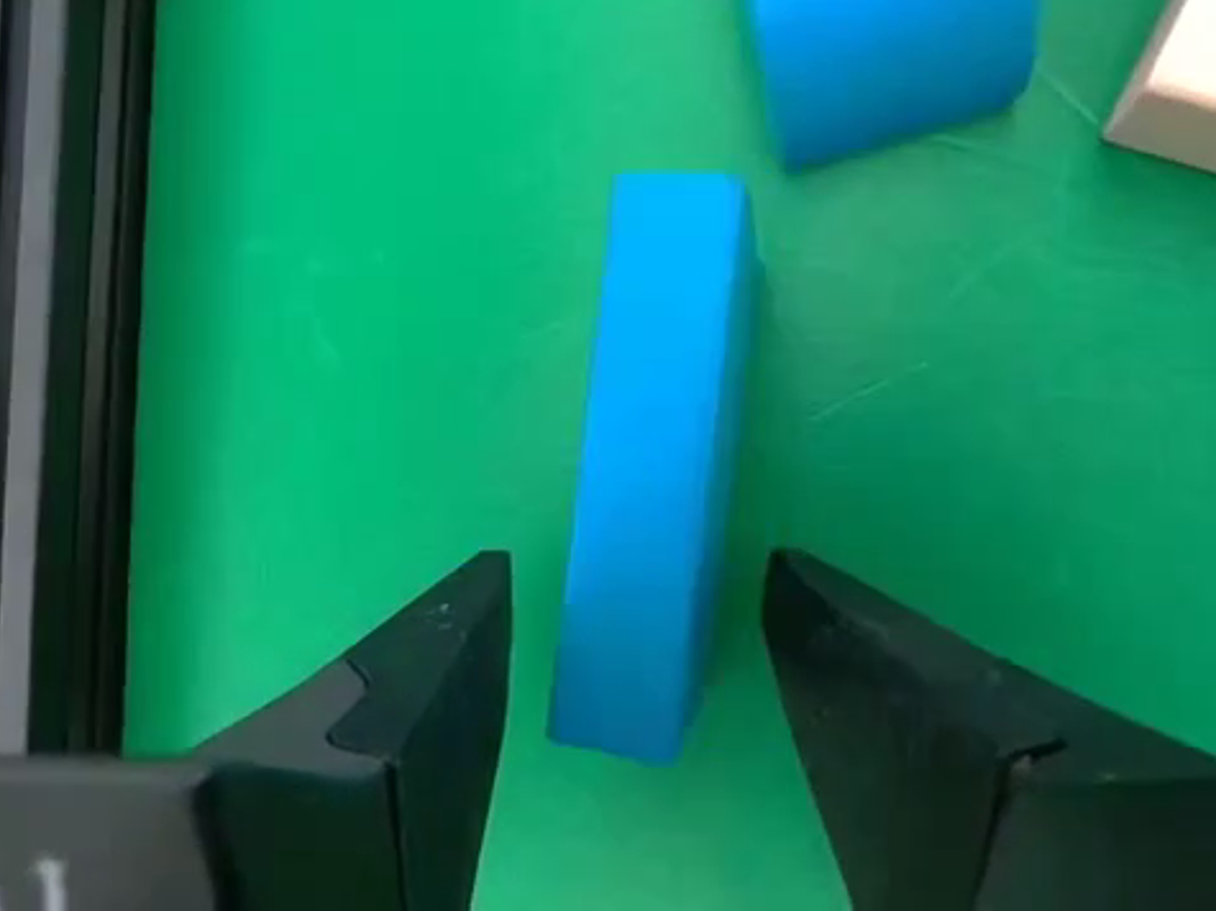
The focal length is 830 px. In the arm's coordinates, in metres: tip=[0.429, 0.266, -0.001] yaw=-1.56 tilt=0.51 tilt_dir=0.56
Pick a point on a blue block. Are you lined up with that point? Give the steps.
Blue block: at (615, 602)
Spot straight below the gripper: (644, 601)
Error right in the picture ≈ 0.001 m
Error up in the picture ≈ 0.002 m
Picture right, in the arm's axes = (cos(yaw), sin(yaw)) = (cos(-1.56), sin(-1.56)) = (0.011, -1.000)
Picture up, in the arm's axes = (-sin(yaw), cos(yaw)) = (1.000, 0.011)
Move = error right * picture right + error up * picture up = 0.001 * (0.011, -1.000) + 0.002 * (1.000, 0.011) = (0.002, -0.001) m
Target = tip + move = (0.429, 0.266) + (0.002, -0.001) = (0.431, 0.265) m
Length of the move = sqrt(0.002^2 + (-0.001)^2) = 0.002 m
Lined up (within 0.02 m)? 0.002 < 0.02, so yes
